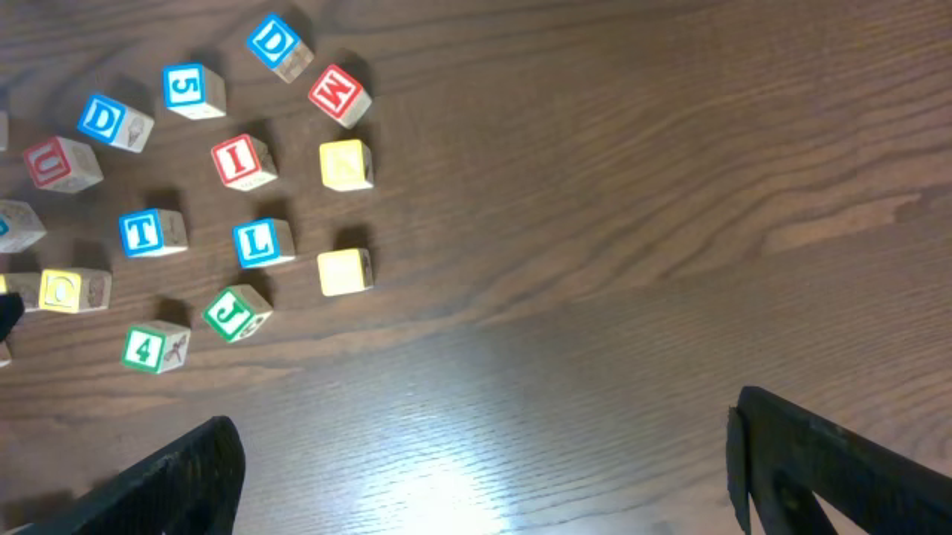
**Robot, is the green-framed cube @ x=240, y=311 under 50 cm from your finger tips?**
Yep.

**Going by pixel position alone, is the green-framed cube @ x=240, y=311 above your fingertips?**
Yep.

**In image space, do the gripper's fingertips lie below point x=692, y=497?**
Nope.

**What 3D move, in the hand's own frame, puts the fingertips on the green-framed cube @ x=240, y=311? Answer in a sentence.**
It's 17.0 cm to the left, 10.5 cm down and 23.2 cm forward.

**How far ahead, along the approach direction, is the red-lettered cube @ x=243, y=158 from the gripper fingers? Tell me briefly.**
Approximately 27.6 cm.

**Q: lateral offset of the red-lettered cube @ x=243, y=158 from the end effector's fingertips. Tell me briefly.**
Best guess: 16.7 cm to the left.

